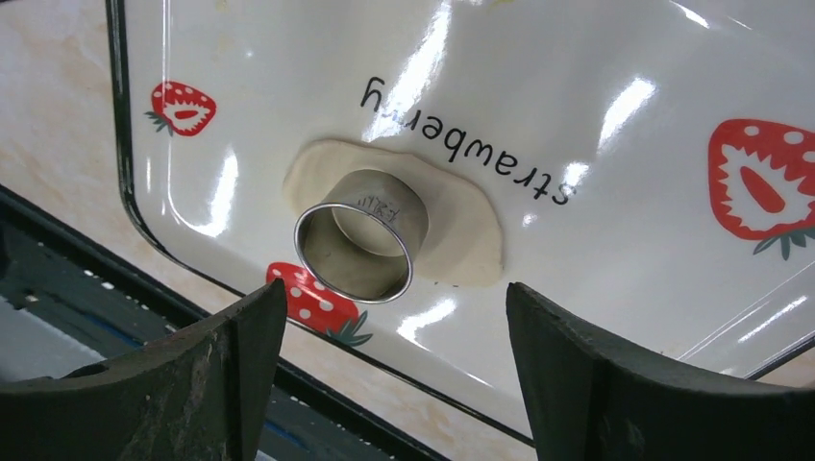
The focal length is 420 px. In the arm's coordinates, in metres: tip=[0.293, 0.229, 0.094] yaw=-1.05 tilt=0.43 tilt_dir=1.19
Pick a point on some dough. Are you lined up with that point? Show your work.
Dough: pixel (468, 241)
Where the gripper would land: (438, 203)
Offset right in the image ≈ 0.016 m
Offset up in the image ≈ -0.020 m
Image right, in the arm's axes = (cos(yaw), sin(yaw)) = (cos(-1.05), sin(-1.05)) = (0.498, -0.867)
Image up, in the arm's axes = (-sin(yaw), cos(yaw)) = (0.867, 0.498)
Move = offset right × image right + offset up × image up = 0.016 × (0.498, -0.867) + (-0.020) × (0.867, 0.498) = (-0.009, -0.024) m
New position = tip + move = (0.293, 0.229) + (-0.009, -0.024) = (0.284, 0.205) m
Distance to move = √((-0.009)² + (-0.024)²) = 0.026 m
Lined up (within 0.02 m)? 0.026 ≥ 0.02, so no
